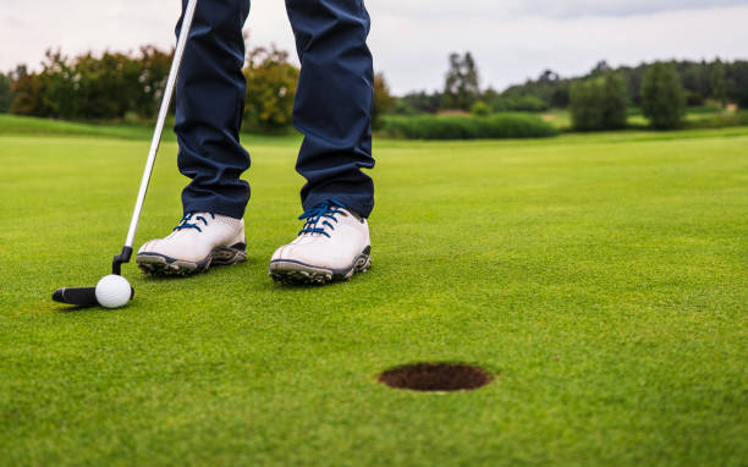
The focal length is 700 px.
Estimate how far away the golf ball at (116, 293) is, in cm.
173.0
